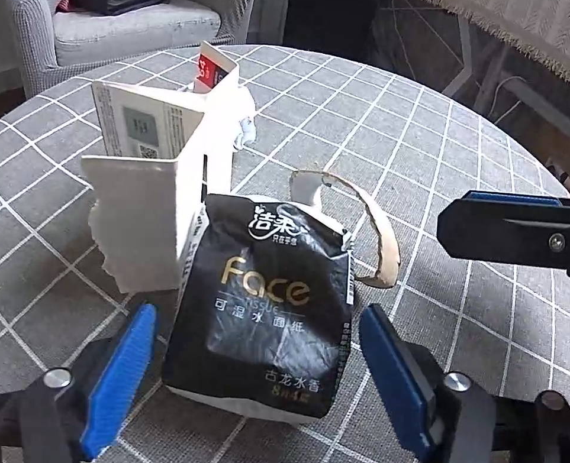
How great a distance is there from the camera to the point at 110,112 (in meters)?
0.116

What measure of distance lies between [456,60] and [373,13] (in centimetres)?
51.0

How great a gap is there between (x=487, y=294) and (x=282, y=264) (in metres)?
0.119

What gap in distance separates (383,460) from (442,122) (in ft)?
0.880

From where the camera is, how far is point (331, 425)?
0.383 ft

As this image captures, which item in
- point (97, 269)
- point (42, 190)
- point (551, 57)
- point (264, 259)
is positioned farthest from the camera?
point (551, 57)

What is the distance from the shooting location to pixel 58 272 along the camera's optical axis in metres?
0.136

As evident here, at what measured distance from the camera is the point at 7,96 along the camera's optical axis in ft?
3.609

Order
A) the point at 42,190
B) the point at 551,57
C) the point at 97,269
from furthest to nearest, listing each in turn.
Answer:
the point at 551,57 → the point at 42,190 → the point at 97,269

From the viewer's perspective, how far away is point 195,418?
0.111 meters

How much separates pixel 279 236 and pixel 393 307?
68mm

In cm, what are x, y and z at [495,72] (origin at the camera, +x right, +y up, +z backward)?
(67.0, 48.3, -92.3)

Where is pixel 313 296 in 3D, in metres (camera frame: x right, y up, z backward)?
(0.009, -0.021, -0.118)

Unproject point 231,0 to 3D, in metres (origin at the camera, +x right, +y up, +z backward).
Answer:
(-0.143, 0.658, -0.878)

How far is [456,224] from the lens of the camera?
4.19 inches

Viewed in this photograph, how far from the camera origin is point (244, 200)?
12.8 centimetres

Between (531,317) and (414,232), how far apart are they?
0.084 m

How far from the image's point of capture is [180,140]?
11.3 cm

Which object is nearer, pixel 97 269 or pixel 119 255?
pixel 119 255

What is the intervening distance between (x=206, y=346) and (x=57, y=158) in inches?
6.11

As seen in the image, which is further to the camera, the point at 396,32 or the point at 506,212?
the point at 396,32

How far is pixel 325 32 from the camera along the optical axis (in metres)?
1.407

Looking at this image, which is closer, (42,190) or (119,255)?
(119,255)
